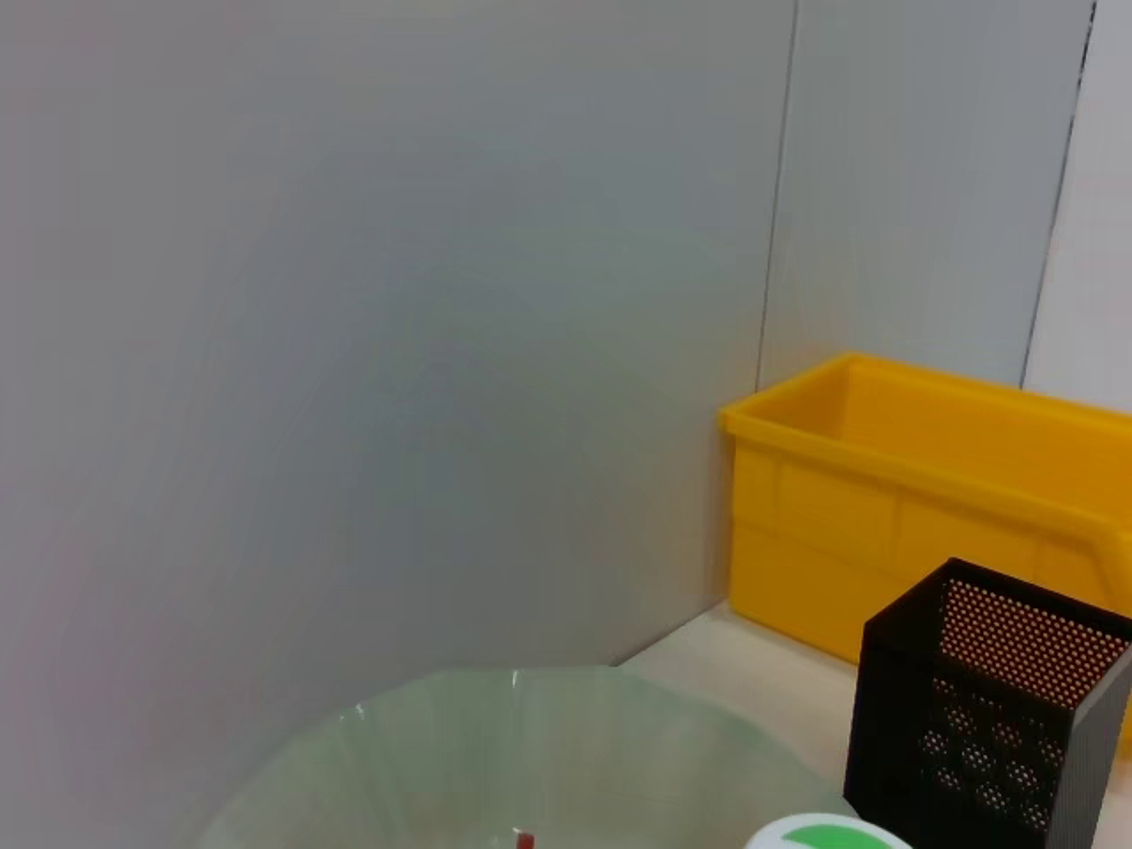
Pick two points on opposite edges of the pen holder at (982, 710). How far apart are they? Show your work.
True size ≈ 9.4 cm
Edge pixels: (856, 684), (1117, 747)
Size in pixels = sqrt((1117 - 856)^2 + (747 - 684)^2) = 268 px
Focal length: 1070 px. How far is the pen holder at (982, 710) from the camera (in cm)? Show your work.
Distance from the camera = focal length * true size / size in pixels = 1070 * 9.4 / 268 = 37.5 cm
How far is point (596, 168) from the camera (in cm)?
42.7
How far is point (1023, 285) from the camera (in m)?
0.82
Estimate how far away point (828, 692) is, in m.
0.52
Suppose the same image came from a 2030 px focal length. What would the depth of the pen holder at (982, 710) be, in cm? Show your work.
Distance from the camera = focal length * true size / size in pixels = 2030 * 9.4 / 268 = 71.2 cm
